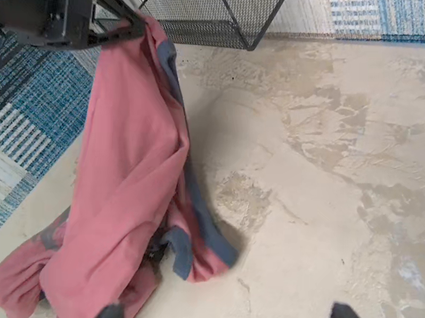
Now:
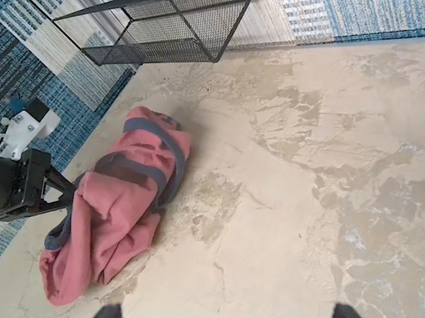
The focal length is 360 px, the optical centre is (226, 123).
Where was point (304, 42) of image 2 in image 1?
[345, 37]
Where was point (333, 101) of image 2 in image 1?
[382, 109]
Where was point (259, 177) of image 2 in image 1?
[292, 186]
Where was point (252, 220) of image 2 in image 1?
[284, 235]
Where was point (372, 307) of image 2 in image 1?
out of view
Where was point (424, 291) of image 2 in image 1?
out of view
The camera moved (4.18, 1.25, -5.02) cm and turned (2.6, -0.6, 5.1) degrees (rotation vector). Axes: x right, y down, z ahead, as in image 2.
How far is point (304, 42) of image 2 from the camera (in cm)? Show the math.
Match in image 1: (345, 37)
Lens distortion: small, but non-square pixels can throw off triangulation
Depth ≈ 56.9 cm
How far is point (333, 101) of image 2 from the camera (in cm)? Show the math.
Match in image 1: (382, 109)
Lens distortion: small
Corrected for the turn = (382, 109) rotated by (-2.6, 0.6, -5.1) degrees = (385, 111)
Shift in x = 385 - 333 = 52 px
Pixels from centre = 385 - 226 = 159 px
Depth = (focal length · move right - pixels from centre · move ahead) / shift = (360 · 4.18 - 159 · (-5.02)) / 52 = (1504.8 - (-798.18)) / 52 = 2302.98 / 52 = 44.3 cm
